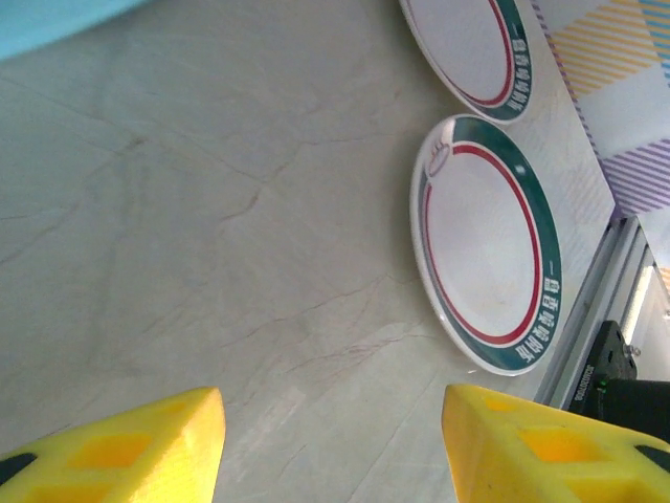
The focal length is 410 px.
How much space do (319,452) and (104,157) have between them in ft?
0.50

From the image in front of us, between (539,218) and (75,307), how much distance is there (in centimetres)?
33.4

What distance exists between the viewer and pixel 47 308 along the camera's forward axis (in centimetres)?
13.3

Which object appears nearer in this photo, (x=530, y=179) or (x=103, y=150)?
(x=103, y=150)

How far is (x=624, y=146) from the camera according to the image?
0.52 m

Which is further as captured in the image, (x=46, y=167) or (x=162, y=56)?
(x=162, y=56)

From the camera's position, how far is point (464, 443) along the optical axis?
81mm

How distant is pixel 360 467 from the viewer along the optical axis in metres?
0.20

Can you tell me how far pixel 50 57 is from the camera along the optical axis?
0.485 ft

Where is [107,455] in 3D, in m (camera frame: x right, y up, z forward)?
(-0.039, -0.035, 0.071)

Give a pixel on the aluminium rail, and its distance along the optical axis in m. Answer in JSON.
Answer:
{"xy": [597, 314], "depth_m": 0.417}

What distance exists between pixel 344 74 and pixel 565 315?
0.28 metres

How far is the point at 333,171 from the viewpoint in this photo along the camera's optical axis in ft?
0.73

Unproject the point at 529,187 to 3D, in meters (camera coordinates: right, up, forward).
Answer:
(0.165, 0.054, 0.336)

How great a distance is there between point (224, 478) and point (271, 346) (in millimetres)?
53

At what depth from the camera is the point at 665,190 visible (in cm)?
51.7

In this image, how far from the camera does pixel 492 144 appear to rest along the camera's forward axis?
0.31 m

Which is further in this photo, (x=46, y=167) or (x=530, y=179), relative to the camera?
(x=530, y=179)
